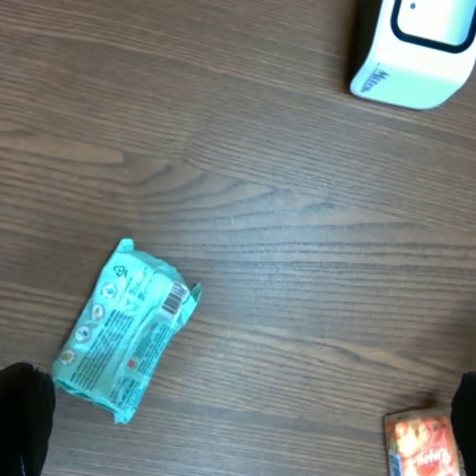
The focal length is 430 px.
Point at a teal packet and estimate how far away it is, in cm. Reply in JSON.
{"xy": [122, 332], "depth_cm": 32.7}
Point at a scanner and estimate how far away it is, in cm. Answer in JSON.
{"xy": [419, 46], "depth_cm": 33.3}
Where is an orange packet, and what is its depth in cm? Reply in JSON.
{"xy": [426, 443], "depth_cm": 36.6}
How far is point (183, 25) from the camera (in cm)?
37.0
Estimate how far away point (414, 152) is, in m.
0.401
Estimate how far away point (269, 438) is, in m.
0.365
